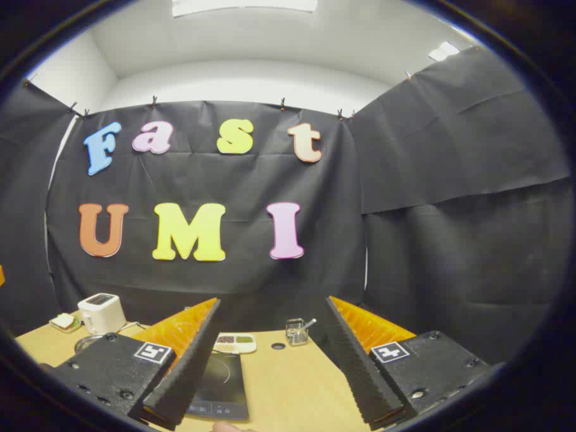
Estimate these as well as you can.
Question: how far away is the surface at <224, 152> from the camera in this shot
Answer in inches. A rough figure will do.
Answer: About 39 in.

Question: From this vantage point, how far off is the surface at <195, 84>? Answer in inches. A rough figure will do.
Answer: I'd estimate 54 in.

Question: Is the surface at <189, 115> more remote from the camera than the surface at <409, 188>? (Y/N)
Answer: Y

